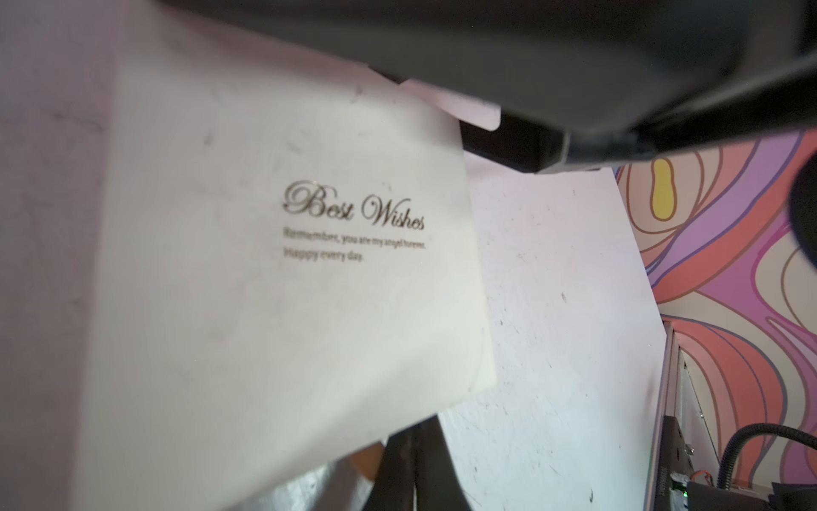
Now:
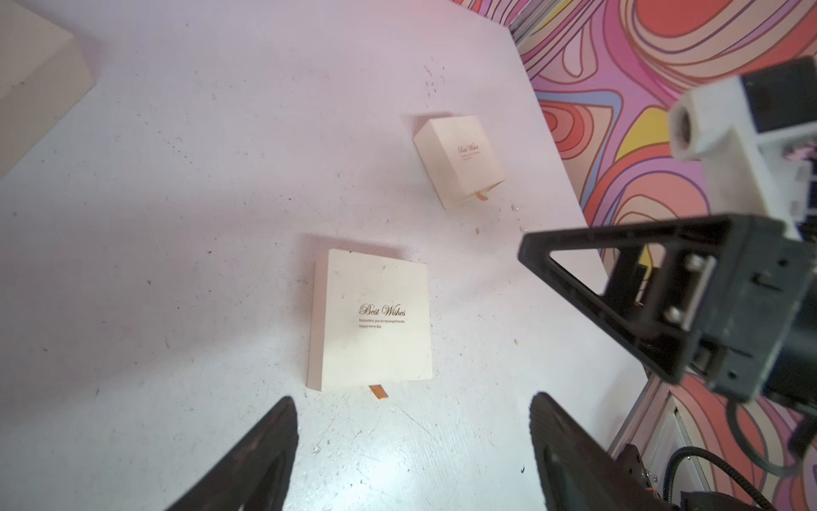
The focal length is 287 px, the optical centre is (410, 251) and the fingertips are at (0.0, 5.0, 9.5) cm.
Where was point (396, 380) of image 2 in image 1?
[418, 404]
